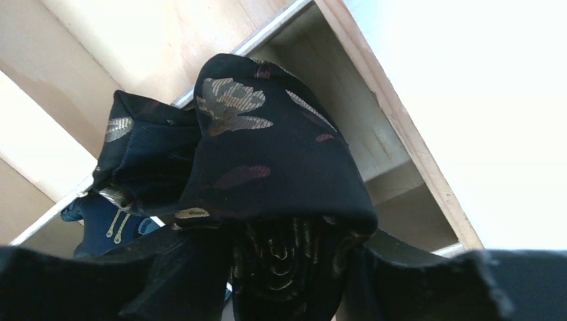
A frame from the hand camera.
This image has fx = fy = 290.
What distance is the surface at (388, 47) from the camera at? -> Roughly 5.1 in
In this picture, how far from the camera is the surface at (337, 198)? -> Roughly 3.0 in
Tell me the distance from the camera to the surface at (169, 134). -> Roughly 4.0 in
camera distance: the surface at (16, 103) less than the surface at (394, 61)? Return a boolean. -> False
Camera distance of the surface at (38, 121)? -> Roughly 6.6 in
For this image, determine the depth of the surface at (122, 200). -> Roughly 4.1 in
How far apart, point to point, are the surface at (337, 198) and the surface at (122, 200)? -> Roughly 3.1 in
